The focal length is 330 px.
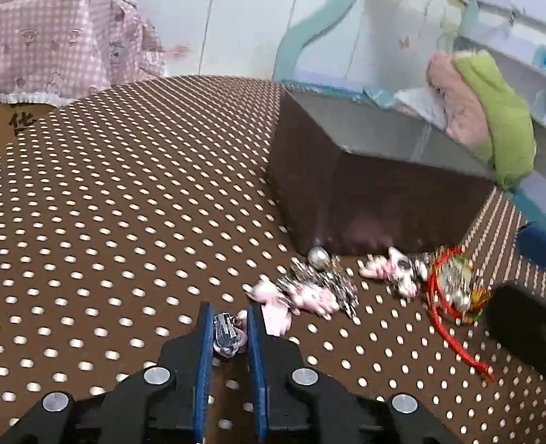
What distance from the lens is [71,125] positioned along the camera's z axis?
249mm

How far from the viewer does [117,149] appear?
0.754 ft

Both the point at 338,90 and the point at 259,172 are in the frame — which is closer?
the point at 259,172

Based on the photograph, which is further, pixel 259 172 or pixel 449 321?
pixel 259 172

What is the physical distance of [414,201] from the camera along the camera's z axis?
0.586 ft

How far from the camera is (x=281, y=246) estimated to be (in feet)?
0.614

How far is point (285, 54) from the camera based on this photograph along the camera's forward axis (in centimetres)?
151.4

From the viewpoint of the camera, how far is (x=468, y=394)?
131 millimetres

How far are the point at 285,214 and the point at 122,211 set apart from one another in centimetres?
10.0

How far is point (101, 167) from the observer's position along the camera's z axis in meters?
0.207

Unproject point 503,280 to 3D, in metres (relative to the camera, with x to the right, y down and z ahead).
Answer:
(0.192, 0.045, 0.218)

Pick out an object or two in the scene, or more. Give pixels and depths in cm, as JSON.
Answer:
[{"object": "brown dotted cloth", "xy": [101, 234], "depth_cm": 15.8}, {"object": "dark metal box", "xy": [379, 202], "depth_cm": 17.1}]

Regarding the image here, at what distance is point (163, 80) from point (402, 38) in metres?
1.733

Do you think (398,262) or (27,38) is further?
(27,38)

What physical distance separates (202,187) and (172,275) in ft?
0.267

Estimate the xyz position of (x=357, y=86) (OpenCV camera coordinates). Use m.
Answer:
(0.501, -0.772, 1.731)

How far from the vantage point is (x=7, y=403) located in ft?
0.251

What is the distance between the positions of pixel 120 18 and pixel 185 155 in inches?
41.09
